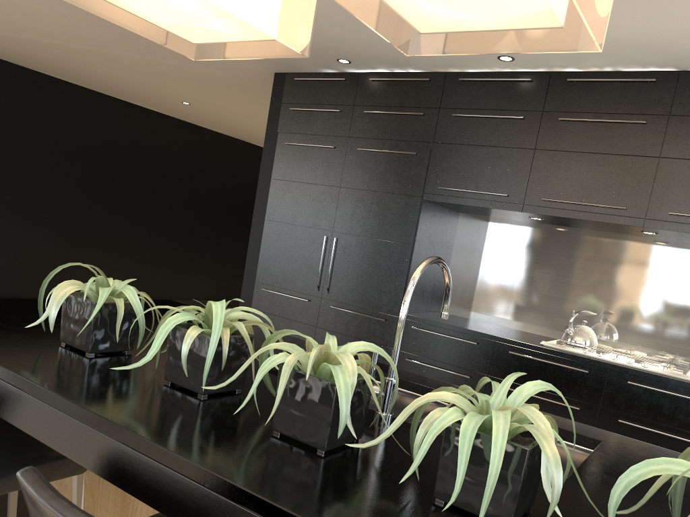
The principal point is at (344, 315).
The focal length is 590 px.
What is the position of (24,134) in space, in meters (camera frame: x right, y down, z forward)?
(-3.62, -2.04, 6.73)

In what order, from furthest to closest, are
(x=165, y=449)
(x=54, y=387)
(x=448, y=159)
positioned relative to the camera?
(x=448, y=159)
(x=54, y=387)
(x=165, y=449)

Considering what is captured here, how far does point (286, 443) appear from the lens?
3.94ft

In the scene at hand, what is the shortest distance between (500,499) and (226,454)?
1.61ft

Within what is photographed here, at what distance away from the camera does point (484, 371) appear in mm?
3962

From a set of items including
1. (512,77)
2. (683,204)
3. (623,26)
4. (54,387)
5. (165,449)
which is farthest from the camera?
(512,77)

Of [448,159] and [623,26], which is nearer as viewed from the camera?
[623,26]

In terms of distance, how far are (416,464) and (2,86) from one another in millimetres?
7186

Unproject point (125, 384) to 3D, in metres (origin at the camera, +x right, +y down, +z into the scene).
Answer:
(-0.52, 0.16, 1.40)

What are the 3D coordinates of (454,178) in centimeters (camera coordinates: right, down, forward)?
(75, -94, 406)

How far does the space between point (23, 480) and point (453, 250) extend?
4069 millimetres

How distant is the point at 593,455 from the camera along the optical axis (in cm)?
149

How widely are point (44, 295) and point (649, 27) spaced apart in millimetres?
6924

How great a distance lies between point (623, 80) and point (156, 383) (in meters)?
3.27

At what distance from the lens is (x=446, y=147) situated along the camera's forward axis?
409 cm

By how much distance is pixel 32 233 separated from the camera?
7.05 m

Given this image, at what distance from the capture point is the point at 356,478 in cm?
108

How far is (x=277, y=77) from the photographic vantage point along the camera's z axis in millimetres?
4916

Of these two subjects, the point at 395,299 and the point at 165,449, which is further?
the point at 395,299

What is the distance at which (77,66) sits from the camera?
6072 millimetres

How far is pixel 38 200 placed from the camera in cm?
702

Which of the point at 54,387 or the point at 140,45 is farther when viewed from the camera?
the point at 140,45

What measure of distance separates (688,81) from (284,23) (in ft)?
8.55
